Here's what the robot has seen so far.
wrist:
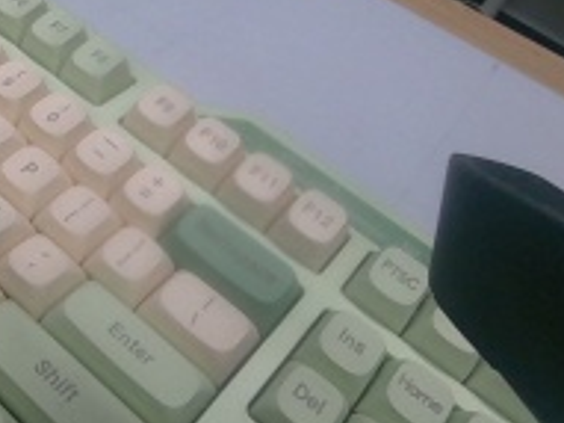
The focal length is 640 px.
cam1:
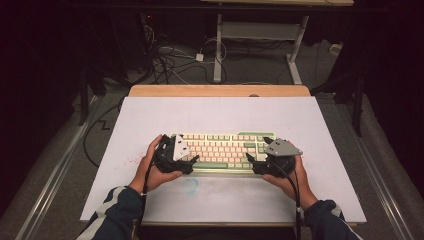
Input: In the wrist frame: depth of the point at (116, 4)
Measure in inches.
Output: Somewhere near 11.4 inches.
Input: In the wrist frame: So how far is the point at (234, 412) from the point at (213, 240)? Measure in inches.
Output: approx 1.7 inches
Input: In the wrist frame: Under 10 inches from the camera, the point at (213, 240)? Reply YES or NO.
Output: YES
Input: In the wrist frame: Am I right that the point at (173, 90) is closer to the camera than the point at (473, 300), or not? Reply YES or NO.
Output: NO
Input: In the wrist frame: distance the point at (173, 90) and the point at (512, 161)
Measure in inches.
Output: Roughly 7.1 inches in a straight line.
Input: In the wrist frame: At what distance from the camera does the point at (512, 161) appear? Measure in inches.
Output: The point at (512, 161) sits about 12.4 inches away.
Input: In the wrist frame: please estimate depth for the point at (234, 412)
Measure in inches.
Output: About 6.0 inches.
